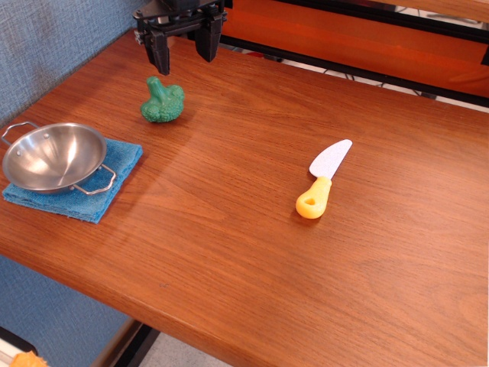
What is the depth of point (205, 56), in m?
0.510
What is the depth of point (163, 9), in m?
0.443
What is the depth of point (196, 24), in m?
0.474
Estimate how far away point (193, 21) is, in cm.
47.0
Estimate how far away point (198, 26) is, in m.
0.477
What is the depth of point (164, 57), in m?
0.465
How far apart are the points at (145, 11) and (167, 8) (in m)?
0.022
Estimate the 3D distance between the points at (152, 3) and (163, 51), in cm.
4.6
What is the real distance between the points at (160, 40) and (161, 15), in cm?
2.3
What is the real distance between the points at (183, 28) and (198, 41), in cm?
4.5
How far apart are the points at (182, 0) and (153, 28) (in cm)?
3.8
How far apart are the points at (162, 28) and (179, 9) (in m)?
0.026
